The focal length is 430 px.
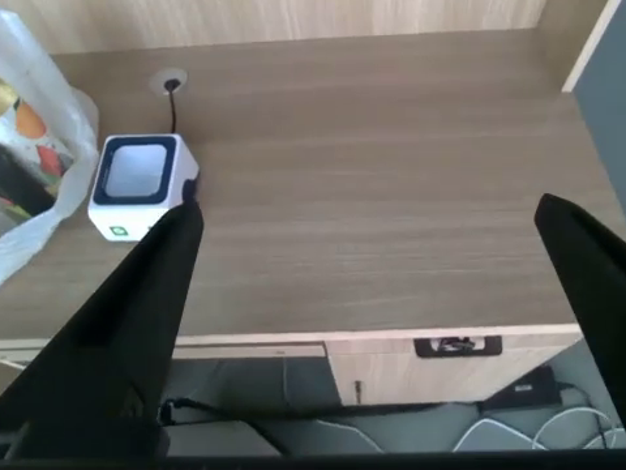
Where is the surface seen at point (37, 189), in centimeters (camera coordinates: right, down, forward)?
(-32.6, -5.3, 52.2)

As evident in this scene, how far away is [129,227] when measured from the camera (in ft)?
1.620

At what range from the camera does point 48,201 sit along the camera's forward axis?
1.770 feet

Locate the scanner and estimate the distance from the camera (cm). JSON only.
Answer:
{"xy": [137, 183], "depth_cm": 48.7}

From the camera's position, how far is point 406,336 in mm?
436

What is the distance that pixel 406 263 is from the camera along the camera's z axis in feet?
1.531

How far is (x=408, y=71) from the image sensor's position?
0.623m

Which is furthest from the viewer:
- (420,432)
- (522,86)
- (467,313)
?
(420,432)

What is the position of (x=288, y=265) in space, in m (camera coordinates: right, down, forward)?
(-0.026, 0.034, 0.479)

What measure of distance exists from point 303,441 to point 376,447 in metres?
0.174

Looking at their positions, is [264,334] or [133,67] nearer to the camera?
[264,334]

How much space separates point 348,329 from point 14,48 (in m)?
0.531

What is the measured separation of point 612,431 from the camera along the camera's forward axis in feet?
3.232

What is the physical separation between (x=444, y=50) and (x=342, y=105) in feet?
0.622

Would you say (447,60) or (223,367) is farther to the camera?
(223,367)

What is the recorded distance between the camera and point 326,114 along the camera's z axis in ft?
1.948

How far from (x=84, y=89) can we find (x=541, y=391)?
3.759 feet

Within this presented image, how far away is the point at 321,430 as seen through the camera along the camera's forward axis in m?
1.029
